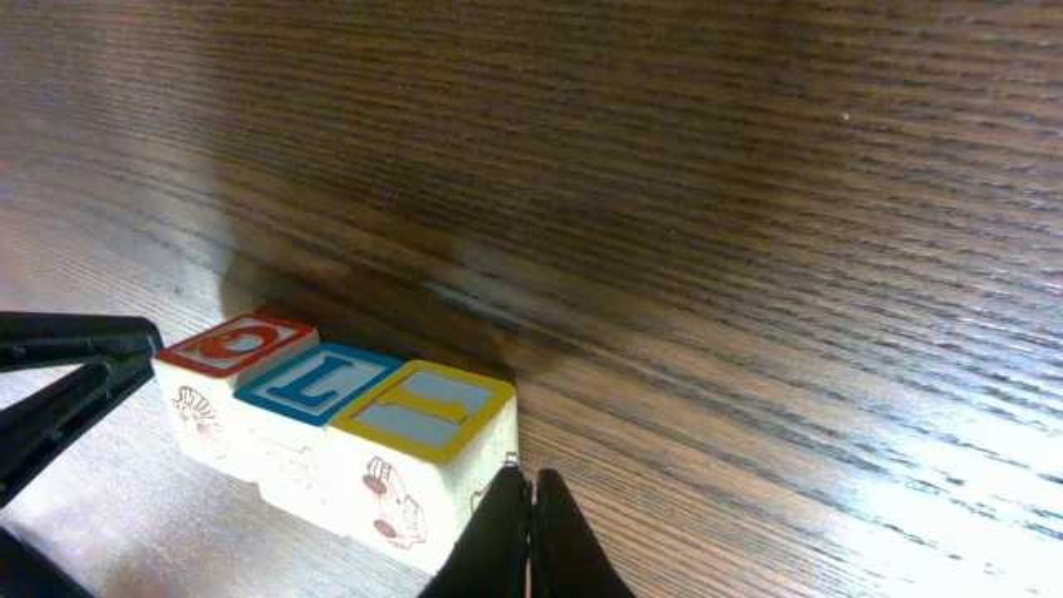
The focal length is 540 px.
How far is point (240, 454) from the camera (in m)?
0.131
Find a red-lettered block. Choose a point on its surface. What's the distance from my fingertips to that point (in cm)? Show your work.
Where the fingertips would meet: at (525, 495), depth ≈ 9.5 cm
Red-lettered block: at (220, 359), depth ≈ 13.2 cm
Ahead = object depth - fingertip depth = 13.2 - 9.5 = 3.7 cm
Right of the fingertips ≈ -7.5 cm
Down from the fingertips ≈ -1.9 cm
Total distance = sqrt(ahead^2 + right^2 + down^2) = sqrt(3.7^2 + (-7.5)^2 + (-1.9)^2) = 8.6 cm
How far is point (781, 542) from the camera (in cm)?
10.4
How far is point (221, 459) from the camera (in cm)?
13.6
